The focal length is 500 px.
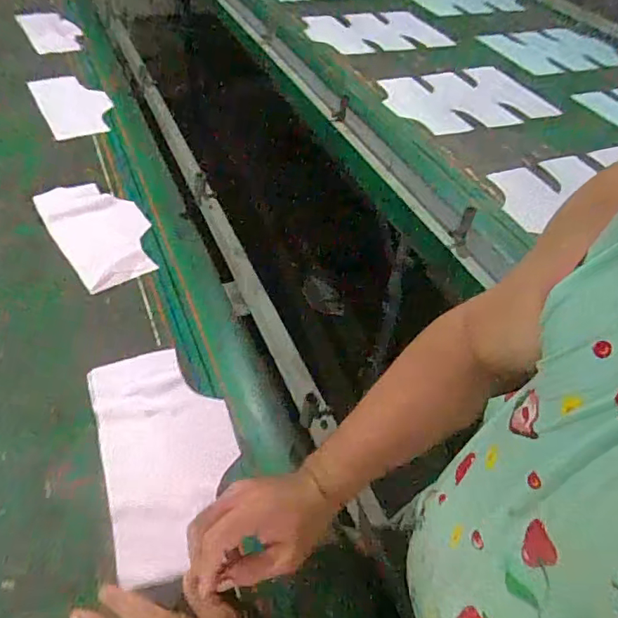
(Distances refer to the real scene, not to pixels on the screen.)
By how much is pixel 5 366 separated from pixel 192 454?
0.981ft

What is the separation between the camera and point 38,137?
1.041 m

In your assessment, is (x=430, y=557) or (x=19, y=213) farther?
(x=19, y=213)

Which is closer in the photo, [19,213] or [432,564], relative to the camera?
[432,564]

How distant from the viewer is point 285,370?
70.9 cm

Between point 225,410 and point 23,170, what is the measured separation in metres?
0.714

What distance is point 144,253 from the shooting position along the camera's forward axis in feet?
2.773

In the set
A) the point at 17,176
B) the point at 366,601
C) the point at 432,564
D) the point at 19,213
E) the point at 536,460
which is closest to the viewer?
the point at 536,460

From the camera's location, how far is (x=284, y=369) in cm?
71.0

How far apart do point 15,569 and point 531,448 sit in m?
0.513

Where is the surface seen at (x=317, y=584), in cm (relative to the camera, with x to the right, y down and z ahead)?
(0.9, 28.6, 52.1)

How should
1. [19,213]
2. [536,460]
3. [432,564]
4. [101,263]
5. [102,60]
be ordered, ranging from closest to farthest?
[536,460] < [432,564] < [101,263] < [19,213] < [102,60]

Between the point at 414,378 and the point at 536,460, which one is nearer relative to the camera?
the point at 536,460

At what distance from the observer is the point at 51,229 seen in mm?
873

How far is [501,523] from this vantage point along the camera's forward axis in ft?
1.124

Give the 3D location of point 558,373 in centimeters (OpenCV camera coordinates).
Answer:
(15.1, 3.9, 30.5)

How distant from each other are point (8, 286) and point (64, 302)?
0.296 ft

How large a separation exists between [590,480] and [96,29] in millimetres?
1865

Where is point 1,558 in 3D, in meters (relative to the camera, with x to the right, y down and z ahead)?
(-0.317, 0.258, 0.519)

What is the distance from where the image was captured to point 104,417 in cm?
63.1

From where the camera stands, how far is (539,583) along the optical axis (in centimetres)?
31.5

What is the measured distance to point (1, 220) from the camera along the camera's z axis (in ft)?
2.909

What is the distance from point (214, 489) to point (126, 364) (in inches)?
8.64
